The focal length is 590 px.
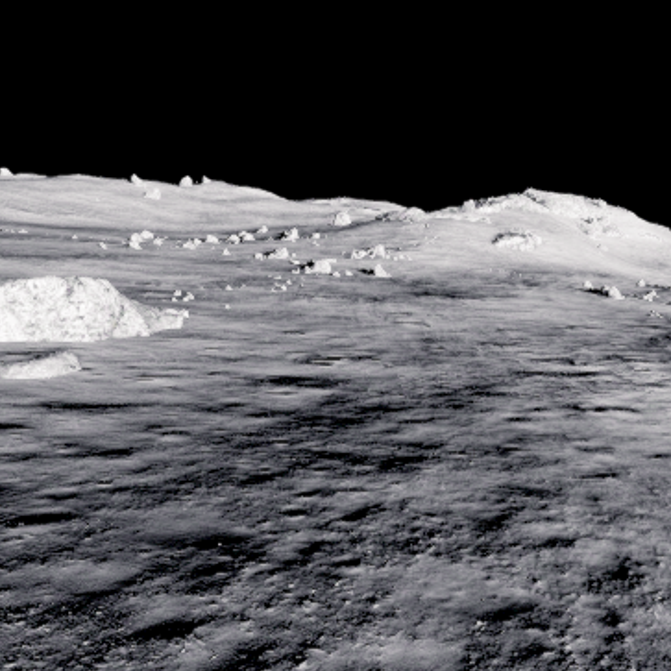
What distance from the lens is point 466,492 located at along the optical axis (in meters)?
11.1

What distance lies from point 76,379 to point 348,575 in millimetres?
11669

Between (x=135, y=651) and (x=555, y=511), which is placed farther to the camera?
(x=555, y=511)

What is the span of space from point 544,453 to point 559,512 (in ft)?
11.0

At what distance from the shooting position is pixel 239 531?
30.4 ft

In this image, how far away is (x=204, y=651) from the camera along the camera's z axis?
21.8 feet

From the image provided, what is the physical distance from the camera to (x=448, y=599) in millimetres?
7639

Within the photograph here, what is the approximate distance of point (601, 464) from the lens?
13.1 metres

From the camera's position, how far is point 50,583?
7853 mm

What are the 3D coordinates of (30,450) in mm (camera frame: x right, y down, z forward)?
(-5477, 2065, 12202)

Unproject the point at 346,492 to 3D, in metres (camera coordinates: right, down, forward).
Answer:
(0.29, 2.77, 10.86)

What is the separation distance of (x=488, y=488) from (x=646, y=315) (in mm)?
40684

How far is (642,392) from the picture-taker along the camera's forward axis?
800 inches

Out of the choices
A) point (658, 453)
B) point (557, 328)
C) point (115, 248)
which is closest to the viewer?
point (658, 453)

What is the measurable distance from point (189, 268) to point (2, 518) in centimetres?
4176

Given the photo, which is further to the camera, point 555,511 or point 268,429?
point 268,429

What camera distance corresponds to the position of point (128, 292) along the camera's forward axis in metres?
36.4

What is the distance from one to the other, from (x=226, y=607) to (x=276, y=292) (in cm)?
3345

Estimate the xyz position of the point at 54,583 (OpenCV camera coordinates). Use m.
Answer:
(-3.20, 2.89, 7.86)

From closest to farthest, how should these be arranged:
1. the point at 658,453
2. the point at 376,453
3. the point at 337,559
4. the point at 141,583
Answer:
1. the point at 141,583
2. the point at 337,559
3. the point at 376,453
4. the point at 658,453

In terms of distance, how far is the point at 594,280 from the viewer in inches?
2849

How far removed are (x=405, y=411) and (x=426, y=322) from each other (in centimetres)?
1647

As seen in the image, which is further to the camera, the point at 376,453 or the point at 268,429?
the point at 268,429
